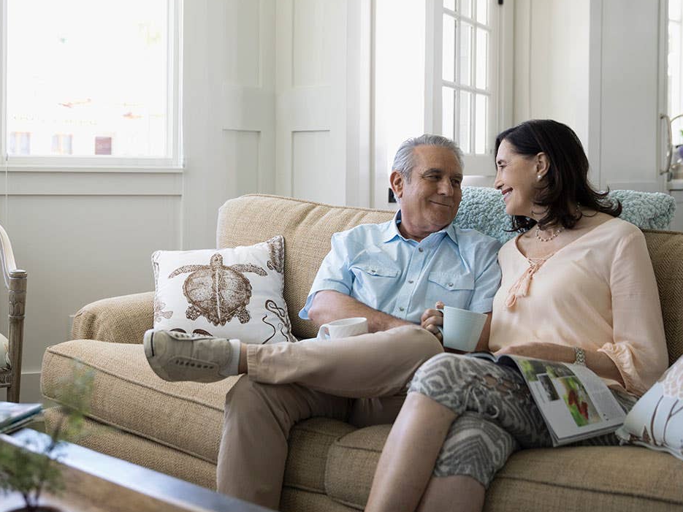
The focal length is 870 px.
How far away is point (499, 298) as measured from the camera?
2101mm

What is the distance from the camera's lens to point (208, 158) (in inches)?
155

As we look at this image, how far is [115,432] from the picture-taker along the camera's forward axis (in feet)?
7.45

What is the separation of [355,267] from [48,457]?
4.18ft

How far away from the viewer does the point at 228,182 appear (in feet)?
13.2

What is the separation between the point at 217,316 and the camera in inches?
96.7

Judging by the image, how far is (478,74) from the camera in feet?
14.5

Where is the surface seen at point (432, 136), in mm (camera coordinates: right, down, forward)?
(249, -327, 2382)

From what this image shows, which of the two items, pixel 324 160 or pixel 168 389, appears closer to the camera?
pixel 168 389

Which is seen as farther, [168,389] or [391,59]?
[391,59]

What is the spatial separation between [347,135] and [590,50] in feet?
5.02

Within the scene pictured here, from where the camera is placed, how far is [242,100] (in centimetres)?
404

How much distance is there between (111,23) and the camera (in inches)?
149

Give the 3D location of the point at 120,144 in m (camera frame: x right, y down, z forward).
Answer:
(-0.99, -0.50, 3.83)

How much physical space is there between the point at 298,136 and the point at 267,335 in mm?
1814

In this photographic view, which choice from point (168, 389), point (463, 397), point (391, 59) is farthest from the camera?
point (391, 59)

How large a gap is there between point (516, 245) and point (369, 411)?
571mm

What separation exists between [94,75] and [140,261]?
837 mm

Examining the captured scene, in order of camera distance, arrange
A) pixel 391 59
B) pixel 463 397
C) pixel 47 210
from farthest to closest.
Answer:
pixel 391 59 > pixel 47 210 > pixel 463 397

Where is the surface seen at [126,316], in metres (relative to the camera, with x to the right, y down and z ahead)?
(-0.64, 0.18, 2.55)

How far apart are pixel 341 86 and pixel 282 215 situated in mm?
1321

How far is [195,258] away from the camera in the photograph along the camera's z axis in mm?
2579
